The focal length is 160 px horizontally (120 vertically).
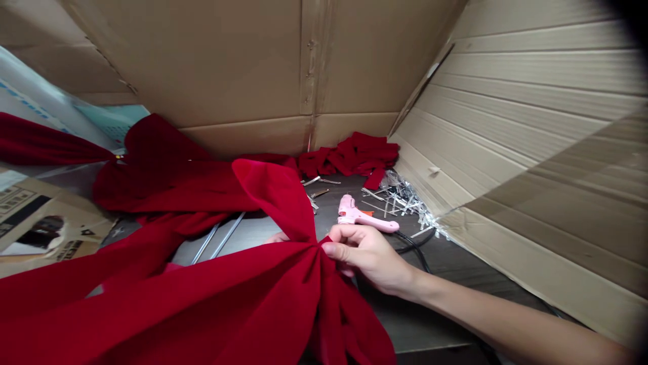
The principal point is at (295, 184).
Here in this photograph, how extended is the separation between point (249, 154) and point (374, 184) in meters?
0.35

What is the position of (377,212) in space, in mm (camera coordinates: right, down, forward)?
(175, 80, 350)

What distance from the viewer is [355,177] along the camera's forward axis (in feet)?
1.49

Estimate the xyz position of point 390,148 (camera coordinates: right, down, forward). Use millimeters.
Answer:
(255, -131, 440)

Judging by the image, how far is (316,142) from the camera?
51.0 centimetres

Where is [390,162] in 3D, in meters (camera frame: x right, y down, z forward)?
(0.262, -0.081, 0.452)

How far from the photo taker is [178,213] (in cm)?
31.5

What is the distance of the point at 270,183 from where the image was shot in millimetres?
207

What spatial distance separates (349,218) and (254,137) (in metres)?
0.34

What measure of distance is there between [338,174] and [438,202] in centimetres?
23.0

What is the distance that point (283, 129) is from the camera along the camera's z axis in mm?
436

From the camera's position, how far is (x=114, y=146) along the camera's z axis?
403 mm

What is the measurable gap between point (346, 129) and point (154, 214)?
21.51 inches

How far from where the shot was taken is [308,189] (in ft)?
1.35

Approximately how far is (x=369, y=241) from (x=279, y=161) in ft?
1.25

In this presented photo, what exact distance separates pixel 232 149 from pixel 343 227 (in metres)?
0.37

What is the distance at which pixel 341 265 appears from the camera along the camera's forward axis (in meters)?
0.18

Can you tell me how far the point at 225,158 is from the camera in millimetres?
432
